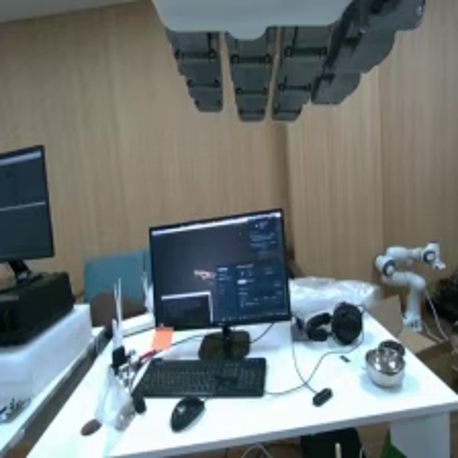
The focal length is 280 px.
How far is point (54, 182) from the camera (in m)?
2.982
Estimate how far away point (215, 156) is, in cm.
292.5
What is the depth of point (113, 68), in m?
2.867
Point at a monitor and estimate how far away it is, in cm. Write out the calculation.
Location: (232, 270)
Edges: (155, 285), (287, 273)
Size in the image = sqrt((287 - 155)^2 + (285 - 273)^2) = 133 px
True size ≈ 53.9 cm
Depth = focal length * true size / size in the image = 280 * 53.9 / 133 = 113.5 cm
